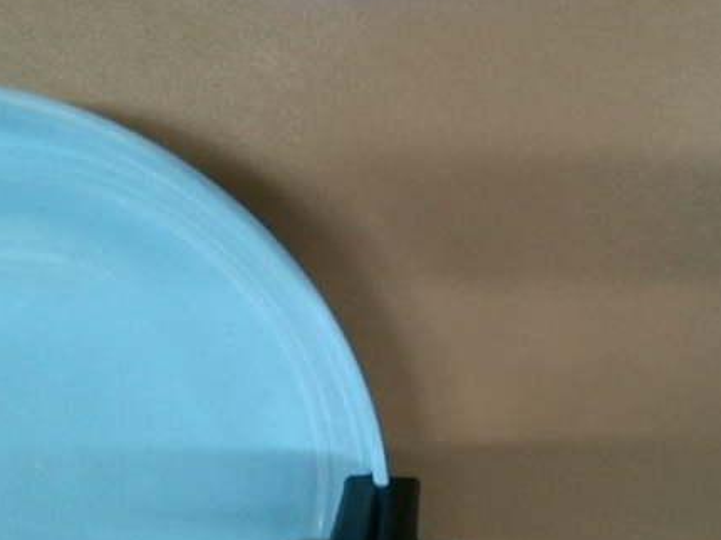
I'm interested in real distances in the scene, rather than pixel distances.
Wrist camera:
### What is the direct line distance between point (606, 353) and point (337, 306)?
7.0 centimeters

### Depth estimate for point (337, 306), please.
16.7 centimeters

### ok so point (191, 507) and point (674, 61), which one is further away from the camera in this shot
point (191, 507)

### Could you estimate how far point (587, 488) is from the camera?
17.0 centimeters

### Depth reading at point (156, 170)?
15.1 centimeters

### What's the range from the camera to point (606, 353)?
16.2 centimeters

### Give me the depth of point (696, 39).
14.5 centimeters

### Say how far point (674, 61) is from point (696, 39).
0.7 centimeters

